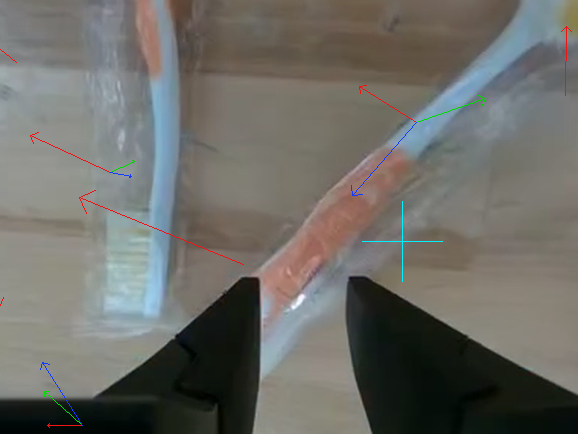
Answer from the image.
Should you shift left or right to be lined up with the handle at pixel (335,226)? right
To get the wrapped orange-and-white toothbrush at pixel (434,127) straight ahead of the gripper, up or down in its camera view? up
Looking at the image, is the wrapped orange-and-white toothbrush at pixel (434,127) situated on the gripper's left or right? right
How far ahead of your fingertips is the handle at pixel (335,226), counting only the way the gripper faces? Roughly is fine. around 2 cm
